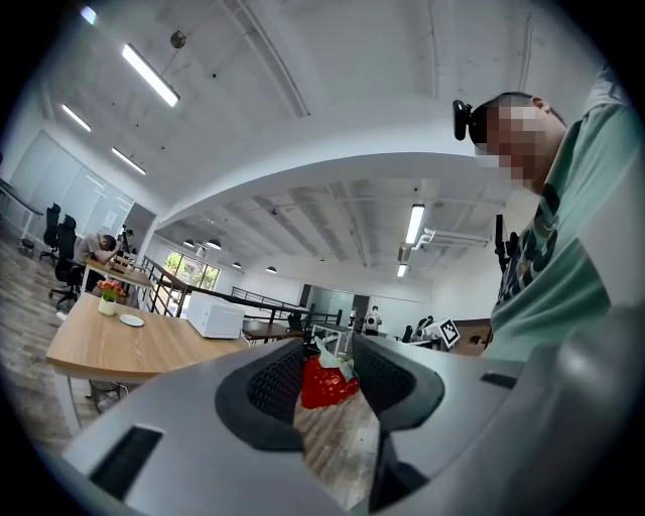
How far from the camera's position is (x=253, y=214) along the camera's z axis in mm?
4836

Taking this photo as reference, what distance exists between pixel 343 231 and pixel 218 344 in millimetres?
4396

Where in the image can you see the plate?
(132, 320)

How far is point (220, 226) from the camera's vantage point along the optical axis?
5603 mm

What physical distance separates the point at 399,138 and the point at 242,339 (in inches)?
76.07

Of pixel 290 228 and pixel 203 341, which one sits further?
pixel 290 228

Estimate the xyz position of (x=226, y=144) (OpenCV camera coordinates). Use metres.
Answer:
(-1.967, -2.344, 2.296)

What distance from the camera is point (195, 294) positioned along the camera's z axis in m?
1.020

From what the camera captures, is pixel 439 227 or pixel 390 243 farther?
pixel 390 243

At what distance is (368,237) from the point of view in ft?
14.407

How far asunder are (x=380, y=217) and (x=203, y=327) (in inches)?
144.05

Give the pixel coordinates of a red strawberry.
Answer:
(326, 381)

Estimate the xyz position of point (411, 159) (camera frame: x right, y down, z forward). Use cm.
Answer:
(56.6, -65.8, 79.9)

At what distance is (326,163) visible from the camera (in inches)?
39.86

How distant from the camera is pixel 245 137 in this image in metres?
2.141

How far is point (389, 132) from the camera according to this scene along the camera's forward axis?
0.875 metres

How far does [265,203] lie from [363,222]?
2.884 meters

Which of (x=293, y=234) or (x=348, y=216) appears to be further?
(x=293, y=234)

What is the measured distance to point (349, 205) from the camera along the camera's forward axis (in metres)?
3.144
